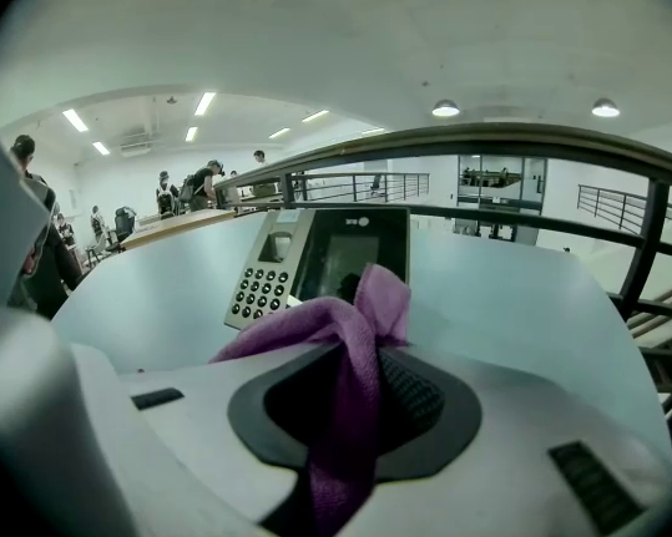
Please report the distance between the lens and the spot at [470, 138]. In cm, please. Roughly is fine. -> 33
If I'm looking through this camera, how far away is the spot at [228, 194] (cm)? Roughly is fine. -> 189
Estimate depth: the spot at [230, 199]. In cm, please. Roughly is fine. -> 192
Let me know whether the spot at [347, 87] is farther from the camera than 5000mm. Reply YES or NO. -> NO
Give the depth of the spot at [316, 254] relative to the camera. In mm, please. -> 164
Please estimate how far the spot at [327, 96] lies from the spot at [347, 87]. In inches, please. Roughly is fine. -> 19
